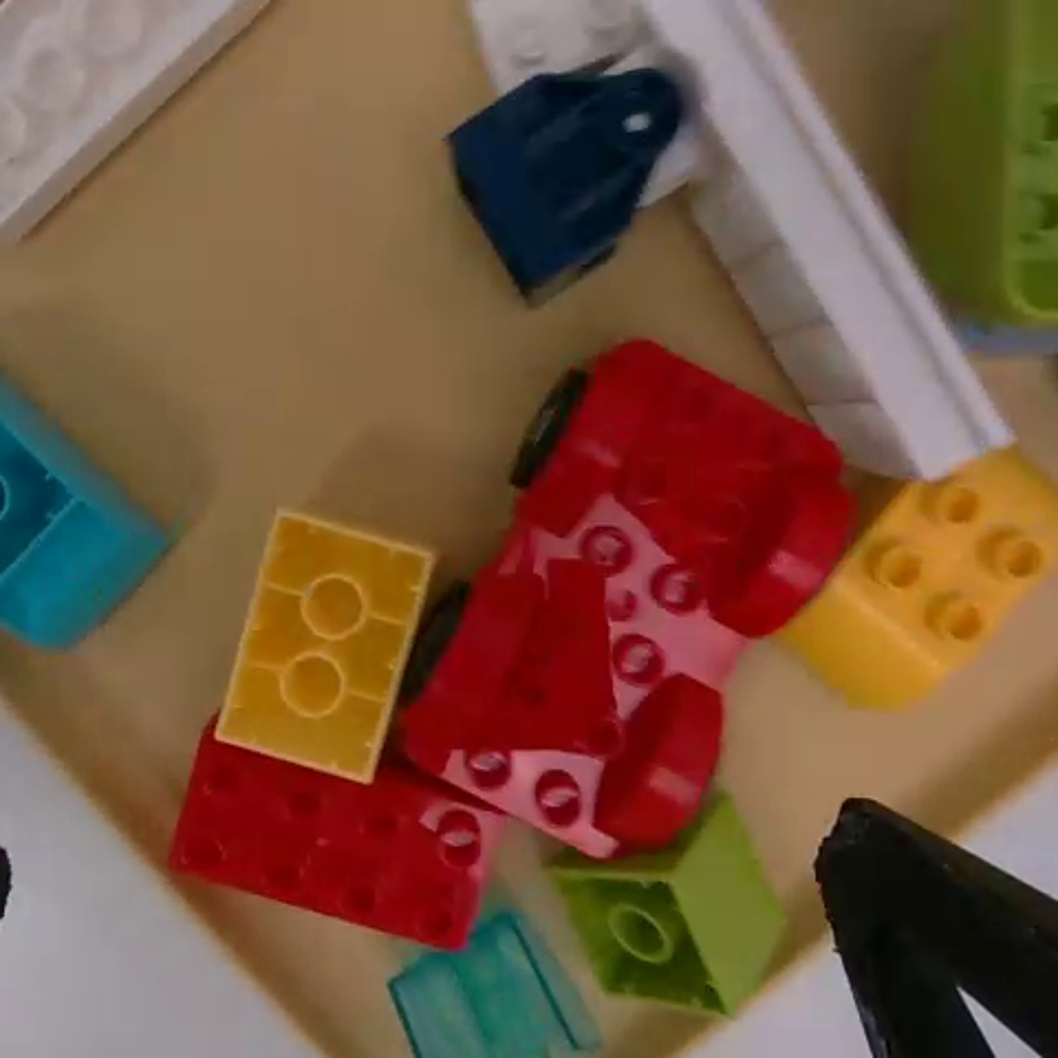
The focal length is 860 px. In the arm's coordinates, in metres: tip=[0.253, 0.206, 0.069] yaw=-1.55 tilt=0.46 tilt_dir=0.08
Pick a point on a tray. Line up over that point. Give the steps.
Tray: pixel (320, 243)
Spot straight below the gripper: (417, 715)
Offset right in the picture ≈ -0.021 m
Offset up in the picture ≈ 0.099 m
Picture right, in the arm's axes = (cos(yaw), sin(yaw)) = (cos(-1.55), sin(-1.55)) = (0.021, -1.000)
Picture up, in the arm's axes = (-sin(yaw), cos(yaw)) = (1.000, 0.021)
Move = offset right × picture right + offset up × picture up = -0.021 × (0.021, -1.000) + 0.099 × (1.000, 0.021) = (0.099, 0.023) m
Target = tip + move = (0.253, 0.206) + (0.099, 0.023) = (0.352, 0.229) m
Distance to move = √(0.099² + 0.023²) = 0.102 m
Lined up already (within 0.02 m)? 0.102 ≥ 0.02, so no
